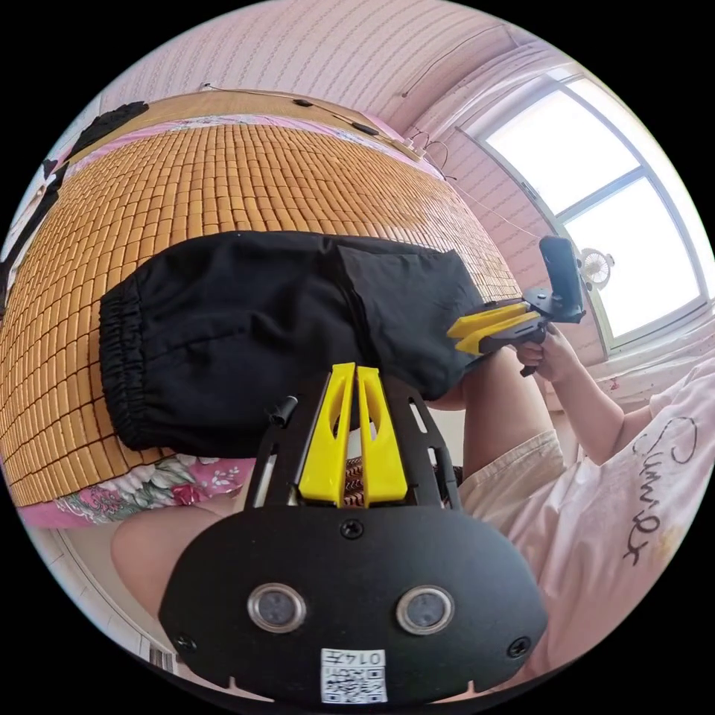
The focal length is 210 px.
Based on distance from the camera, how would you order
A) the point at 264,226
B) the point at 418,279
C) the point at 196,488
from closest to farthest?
1. the point at 196,488
2. the point at 264,226
3. the point at 418,279

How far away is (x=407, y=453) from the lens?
72mm

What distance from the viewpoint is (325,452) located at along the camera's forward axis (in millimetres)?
72

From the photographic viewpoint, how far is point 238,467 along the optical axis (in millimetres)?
194

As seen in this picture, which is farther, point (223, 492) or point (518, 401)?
point (518, 401)

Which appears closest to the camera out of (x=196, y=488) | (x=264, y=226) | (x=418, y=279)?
(x=196, y=488)

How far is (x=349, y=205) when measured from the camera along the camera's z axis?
1.285 feet

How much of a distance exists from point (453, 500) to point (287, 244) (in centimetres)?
31.6

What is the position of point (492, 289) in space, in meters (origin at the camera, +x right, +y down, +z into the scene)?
(0.463, -0.260, 0.629)

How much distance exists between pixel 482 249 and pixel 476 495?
2.921 ft

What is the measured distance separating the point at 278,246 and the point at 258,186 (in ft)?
0.71

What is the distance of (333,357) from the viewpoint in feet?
0.81

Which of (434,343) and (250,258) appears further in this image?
(434,343)

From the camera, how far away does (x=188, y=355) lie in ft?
0.55

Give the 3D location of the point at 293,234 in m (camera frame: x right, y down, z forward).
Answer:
(-0.097, -0.185, 0.261)

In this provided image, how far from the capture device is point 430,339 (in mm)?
339

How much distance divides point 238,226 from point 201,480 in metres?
0.34

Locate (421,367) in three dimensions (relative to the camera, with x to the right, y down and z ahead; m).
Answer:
(0.092, 0.006, 0.315)

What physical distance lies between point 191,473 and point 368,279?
34.4 centimetres

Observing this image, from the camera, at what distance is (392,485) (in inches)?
2.45

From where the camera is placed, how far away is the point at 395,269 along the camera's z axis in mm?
358

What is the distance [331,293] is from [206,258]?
0.17 m

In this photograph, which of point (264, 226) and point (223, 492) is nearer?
point (223, 492)
